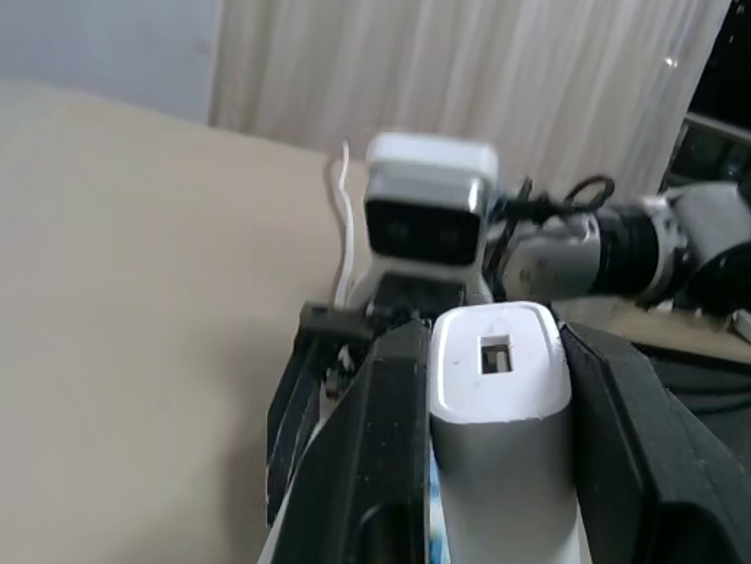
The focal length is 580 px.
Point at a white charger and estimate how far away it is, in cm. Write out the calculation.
Location: (503, 470)
Edge pixels: (439, 469), (571, 462)
Size in the image = √((571 - 439)² + (469 - 462)²) = 132 px
Real size ≈ 2.0 cm
Depth = focal length × real size / size in the image = 580 × 2.0 / 132 = 8.8 cm
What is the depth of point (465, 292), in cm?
23.5
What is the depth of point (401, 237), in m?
0.211
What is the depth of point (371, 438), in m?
0.066
